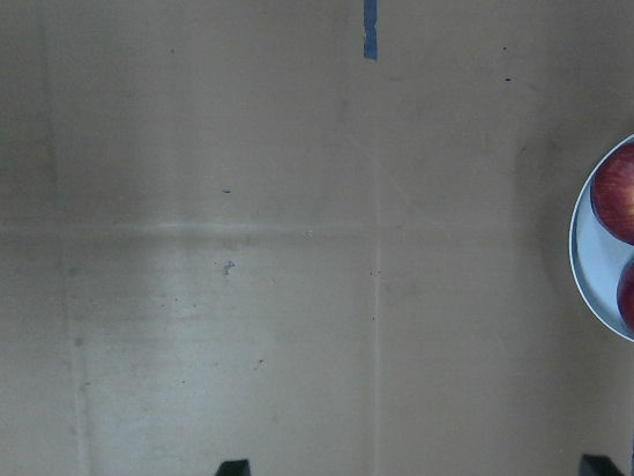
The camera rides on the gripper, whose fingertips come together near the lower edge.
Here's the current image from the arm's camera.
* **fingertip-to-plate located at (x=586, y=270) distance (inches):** 12.8
